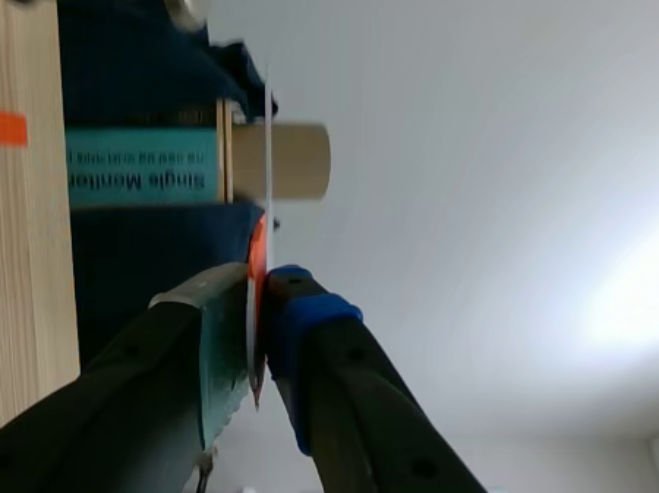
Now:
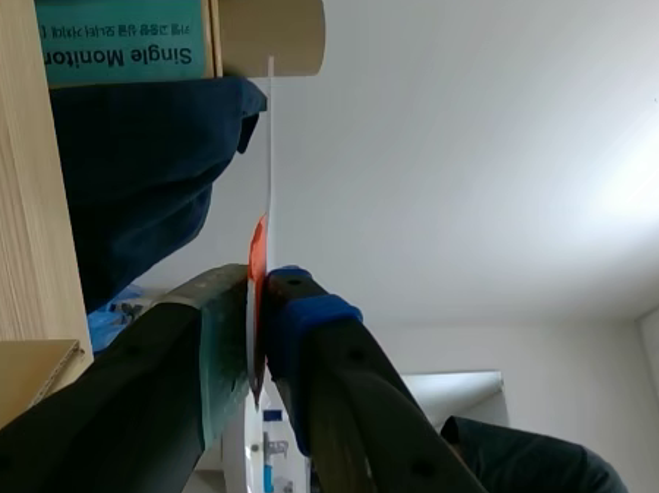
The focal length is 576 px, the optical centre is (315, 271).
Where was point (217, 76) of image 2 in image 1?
[228, 201]
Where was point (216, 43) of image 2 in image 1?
[228, 170]
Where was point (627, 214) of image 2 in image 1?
[629, 331]
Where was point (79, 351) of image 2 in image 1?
hidden
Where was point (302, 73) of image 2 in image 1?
[307, 198]
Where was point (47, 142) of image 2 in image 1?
[63, 259]
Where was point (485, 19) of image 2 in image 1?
[481, 147]
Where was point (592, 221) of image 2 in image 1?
[594, 337]
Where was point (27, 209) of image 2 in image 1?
[37, 324]
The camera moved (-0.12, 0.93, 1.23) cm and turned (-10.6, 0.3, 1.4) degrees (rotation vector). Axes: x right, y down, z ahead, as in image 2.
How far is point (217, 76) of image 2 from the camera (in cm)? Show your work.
Match in image 1: (228, 201)
Lens distortion: small
With the camera's turn undone = (228, 201) rotated by (10.6, -0.3, -1.4) degrees = (218, 91)
Disparity in y = 91 − 76 = 15 px
Pixels from centre = 91 − 271 = -180 px
Depth = (focal length × move down − pixels from centre × move ahead) ÷ disparity = (576 × 0.93 − (-180) × 1.23) ÷ 15 = (535.68 − (-221.4)) ÷ 15 = 757.08 ÷ 15 = 50.5 cm
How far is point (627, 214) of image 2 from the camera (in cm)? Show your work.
Match in image 1: (629, 331)
Lens distortion: small
With the camera's turn undone = (629, 331) rotated by (10.6, -0.3, -1.4) degrees = (625, 216)
Disparity in x = 625 − 627 = -2 px, too small to triangulate
Depth ≈ 164.0 cm
